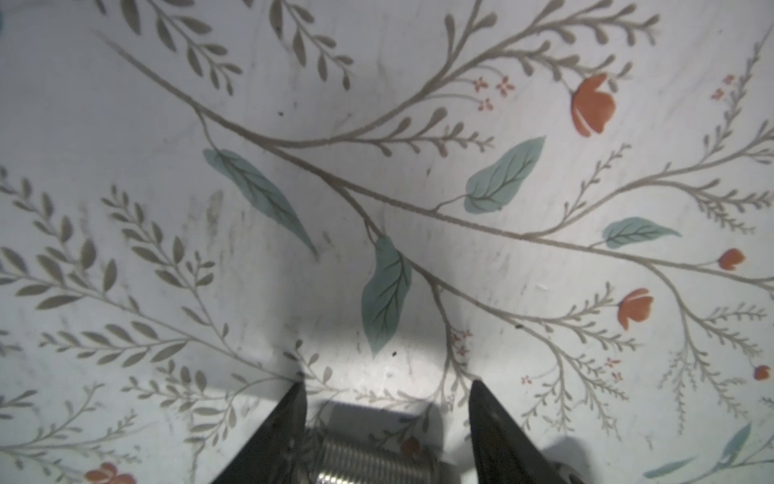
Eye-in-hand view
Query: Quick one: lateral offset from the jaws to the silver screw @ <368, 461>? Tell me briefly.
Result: From here, 0.6cm to the left.
